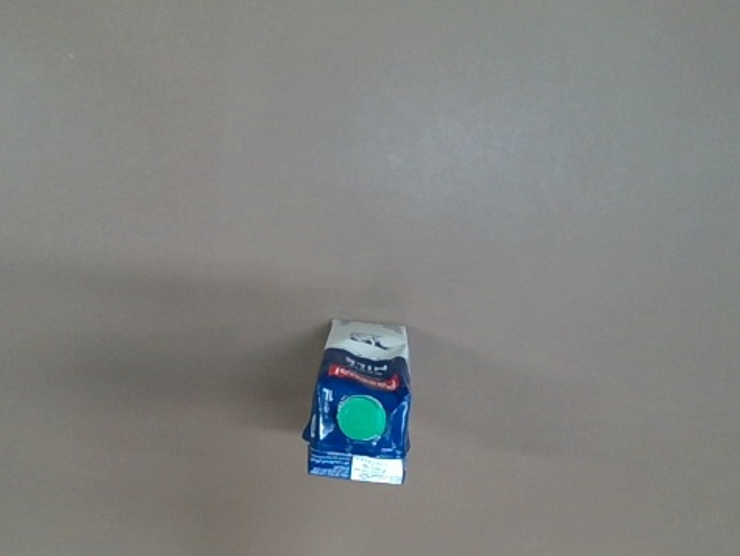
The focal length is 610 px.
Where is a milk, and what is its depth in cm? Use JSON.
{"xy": [359, 422], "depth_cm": 42.9}
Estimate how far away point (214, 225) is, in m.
0.604
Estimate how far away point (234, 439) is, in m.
0.660
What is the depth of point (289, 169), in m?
0.586
